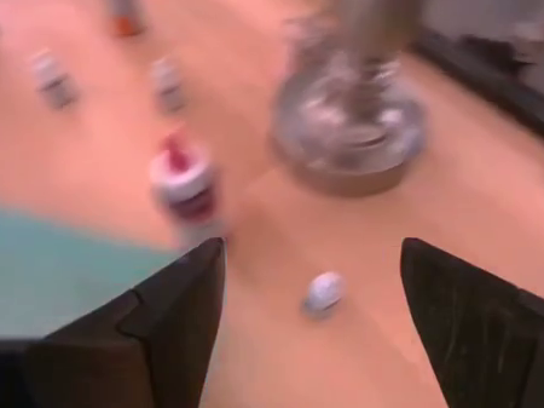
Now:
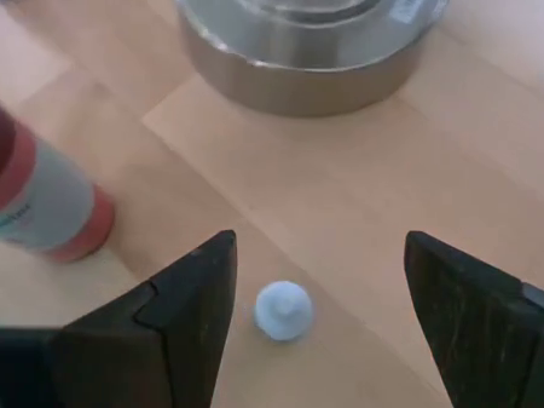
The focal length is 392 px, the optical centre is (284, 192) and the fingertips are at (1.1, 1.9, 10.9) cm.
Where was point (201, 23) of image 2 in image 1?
[284, 141]
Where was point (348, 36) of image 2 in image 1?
[367, 156]
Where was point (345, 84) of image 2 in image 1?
[363, 180]
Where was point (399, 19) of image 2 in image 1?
[396, 150]
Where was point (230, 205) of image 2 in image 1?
[290, 240]
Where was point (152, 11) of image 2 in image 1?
[251, 126]
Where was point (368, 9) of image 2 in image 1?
[378, 142]
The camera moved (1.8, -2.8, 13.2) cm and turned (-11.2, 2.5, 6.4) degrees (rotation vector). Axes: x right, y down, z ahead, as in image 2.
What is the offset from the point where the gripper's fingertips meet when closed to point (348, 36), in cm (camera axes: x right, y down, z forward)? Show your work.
Match in image 1: (367, 156)
Lens distortion: small
Corrected for the turn = (367, 156) rotated by (11.2, -2.5, -6.4) degrees = (343, 69)
Shift in y = 69 - 36 = 33 px
Pixels from centre = 69 - 192 = -123 px
Depth = (focal length * move down - pixels from centre * move ahead) / shift = (392 * (-2.8) - (-123) * 13.2) / 33 = (-1097.6 - (-1623.6)) / 33 = 526 / 33 = 15.9 cm
Right of the camera = (x - centre x) * depth / focal length = (348 - 284) * 15.9 / 392 = 2.6 cm
Down from the camera = (y - centre y) * depth / focal length = (36 - 192) * 15.9 / 392 = -6.3 cm
From the fingertips = (right, down, depth) - fingertips = (2.6, -6.3, 15.9) - (1.1, 1.9, 10.9) = (1.5, -8.2, 5.0) cm
Between the fingers? no
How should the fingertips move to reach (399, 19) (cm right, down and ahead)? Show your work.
Match in image 1: (396, 150)
Lens distortion: small
Corrected for the turn = (396, 150) rotated by (11.2, -2.5, -6.4) degrees = (372, 59)
Shift in y = 59 - 19 = 40 px
Pixels from centre = 59 - 192 = -133 px
Depth = (focal length * move down - pixels from centre * move ahead) / shift = (392 * (-2.8) - (-133) * 13.2) / 40 = (-1097.6 - (-1755.6)) / 40 = 658 / 40 = 16.4 cm
Right of the camera = (x - centre x) * depth / focal length = (399 - 284) * 16.4 / 392 = 4.8 cm
Down from the camera = (y - centre y) * depth / focal length = (19 - 192) * 16.4 / 392 = -7.2 cm
From the fingertips = (right, down, depth) - fingertips = (4.8, -7.2, 16.4) - (1.1, 1.9, 10.9) = (3.7, -9.1, 5.5) cm
Between the fingers? no
